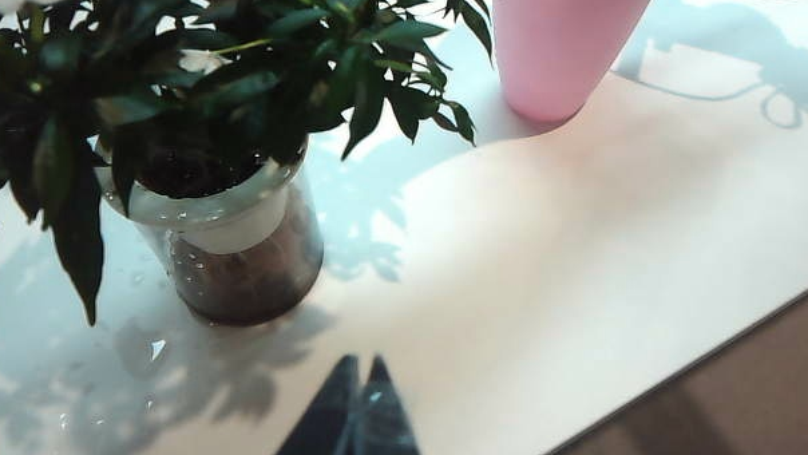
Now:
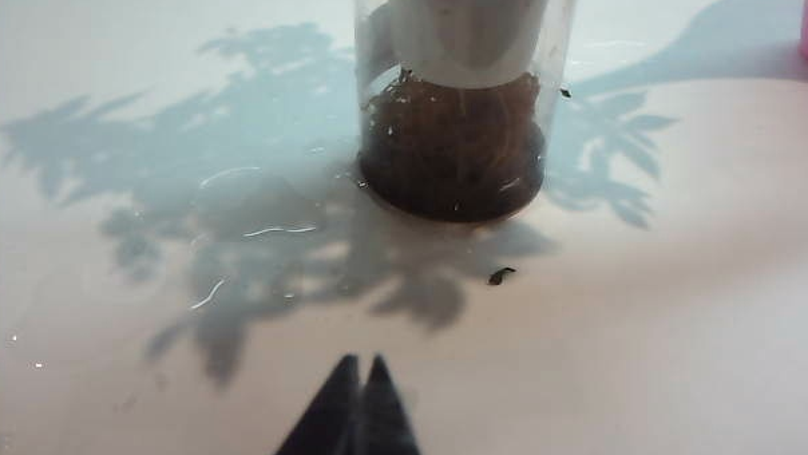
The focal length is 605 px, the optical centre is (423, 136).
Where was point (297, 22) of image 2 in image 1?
hidden
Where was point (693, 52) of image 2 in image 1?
hidden
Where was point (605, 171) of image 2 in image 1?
[369, 234]
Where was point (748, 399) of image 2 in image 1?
[457, 402]
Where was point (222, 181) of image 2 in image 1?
[70, 336]
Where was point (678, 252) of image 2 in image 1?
[418, 296]
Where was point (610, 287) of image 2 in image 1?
[374, 342]
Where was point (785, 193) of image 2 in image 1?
[490, 218]
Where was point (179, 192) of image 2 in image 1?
[39, 358]
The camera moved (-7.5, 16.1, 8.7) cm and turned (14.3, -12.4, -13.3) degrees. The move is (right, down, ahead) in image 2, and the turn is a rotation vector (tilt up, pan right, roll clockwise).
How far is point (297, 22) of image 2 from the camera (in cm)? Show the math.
Match in image 1: hidden, so can't triangulate
Depth by eye ≈ 46.6 cm
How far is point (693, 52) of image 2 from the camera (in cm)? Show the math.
Match in image 1: hidden, so can't triangulate
Depth by eye ≈ 44.3 cm
